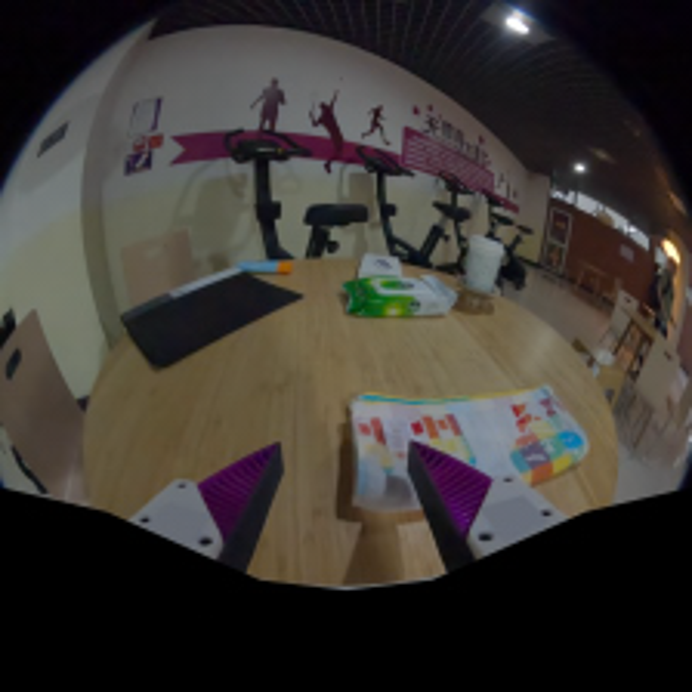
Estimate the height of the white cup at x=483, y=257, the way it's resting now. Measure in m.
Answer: ~0.150 metres
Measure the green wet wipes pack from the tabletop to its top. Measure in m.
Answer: ~0.045 metres
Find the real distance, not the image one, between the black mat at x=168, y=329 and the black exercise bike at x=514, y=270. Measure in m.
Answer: ~4.579 metres
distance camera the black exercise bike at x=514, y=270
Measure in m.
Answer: ~3.629 metres
